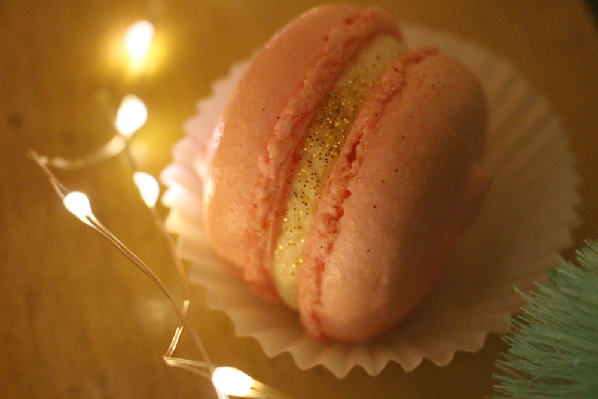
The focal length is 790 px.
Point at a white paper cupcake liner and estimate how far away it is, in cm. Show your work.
Position in the image: (473, 268)
Edges: (192, 280), (574, 190)
Apparent size = sqrt((574 - 192)^2 + (280 - 190)^2) = 392 px
Physical size ≈ 6.6 cm
Depth = focal length * physical size / apparent size = 790 * 6.6 / 392 = 13.3 cm
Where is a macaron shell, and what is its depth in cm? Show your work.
Position in the image: (276, 129)
Edges: (221, 253), (331, 7)
Apparent size = sqrt((331 - 221)^2 + (253 - 7)^2) = 269 px
Physical size ≈ 4.0 cm
Depth = focal length * physical size / apparent size = 790 * 4.0 / 269 = 11.7 cm
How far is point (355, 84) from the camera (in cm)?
11.7
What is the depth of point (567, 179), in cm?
13.3
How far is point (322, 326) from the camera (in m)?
0.121
